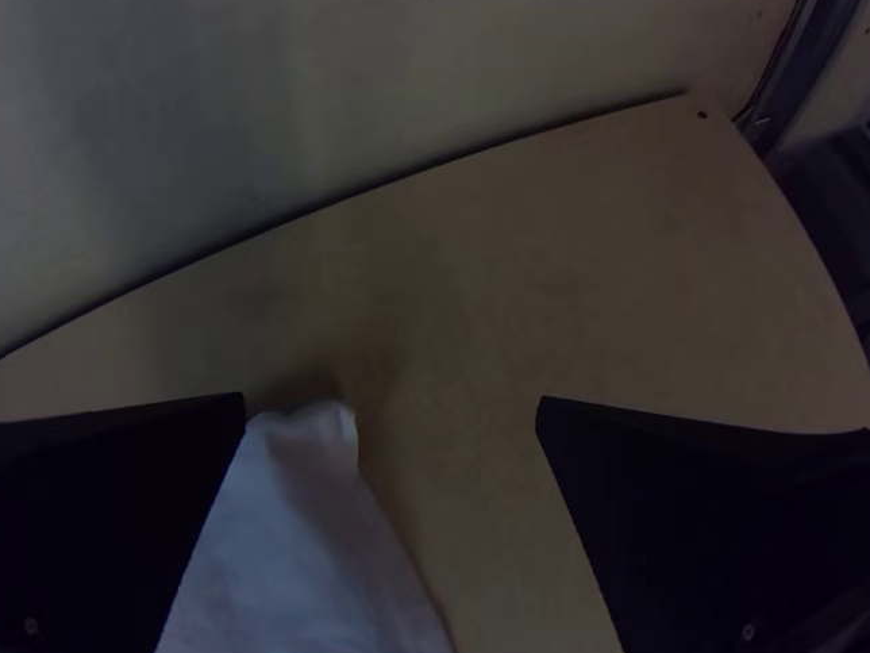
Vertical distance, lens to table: 20.9 centimeters
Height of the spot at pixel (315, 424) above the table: 2.5 centimeters
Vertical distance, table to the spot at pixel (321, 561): 2.0 centimeters
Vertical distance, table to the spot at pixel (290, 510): 3.0 centimeters
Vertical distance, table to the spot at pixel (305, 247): 0.0 centimeters
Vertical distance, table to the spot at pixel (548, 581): 0.0 centimeters
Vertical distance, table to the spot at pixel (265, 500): 2.9 centimeters
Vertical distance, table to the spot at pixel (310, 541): 2.4 centimeters
